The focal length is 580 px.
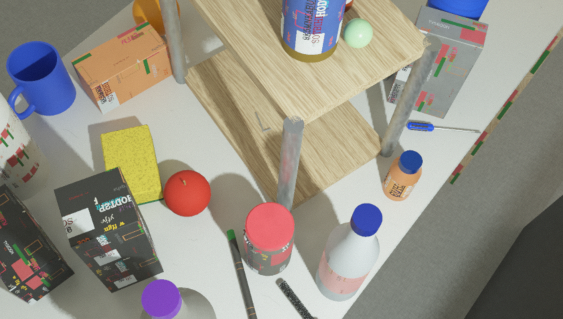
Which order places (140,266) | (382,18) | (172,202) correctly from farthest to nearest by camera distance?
(172,202) → (140,266) → (382,18)

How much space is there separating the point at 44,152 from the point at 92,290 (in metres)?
0.22

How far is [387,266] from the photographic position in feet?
5.42

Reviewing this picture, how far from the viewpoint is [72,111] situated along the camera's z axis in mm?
881

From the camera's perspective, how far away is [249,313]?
74.8 cm

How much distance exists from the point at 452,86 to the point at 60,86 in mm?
560

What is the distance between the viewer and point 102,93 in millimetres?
841

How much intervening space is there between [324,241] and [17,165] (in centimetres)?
41.6

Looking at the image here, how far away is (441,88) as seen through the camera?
0.84 metres

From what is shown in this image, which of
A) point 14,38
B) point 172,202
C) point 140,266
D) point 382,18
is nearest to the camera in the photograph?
point 382,18

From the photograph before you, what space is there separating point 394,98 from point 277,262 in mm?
332

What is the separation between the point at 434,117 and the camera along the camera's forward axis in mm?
904

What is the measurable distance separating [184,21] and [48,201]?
0.36 m

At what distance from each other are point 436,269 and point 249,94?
99.8cm

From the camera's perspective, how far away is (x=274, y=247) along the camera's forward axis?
2.225 feet

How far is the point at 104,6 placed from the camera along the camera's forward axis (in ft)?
6.66

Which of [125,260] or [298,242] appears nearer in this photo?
[125,260]

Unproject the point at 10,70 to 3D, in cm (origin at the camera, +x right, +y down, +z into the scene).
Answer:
(-37.9, -12.5, 81.5)

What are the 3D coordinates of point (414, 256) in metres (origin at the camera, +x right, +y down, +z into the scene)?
(0.381, 0.277, 1.671)

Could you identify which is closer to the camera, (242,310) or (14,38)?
(242,310)

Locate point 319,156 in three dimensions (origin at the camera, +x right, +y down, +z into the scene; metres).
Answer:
(0.055, -0.004, 0.846)

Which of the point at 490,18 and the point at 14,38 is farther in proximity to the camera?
the point at 14,38

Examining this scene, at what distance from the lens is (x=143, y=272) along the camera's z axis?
2.443ft
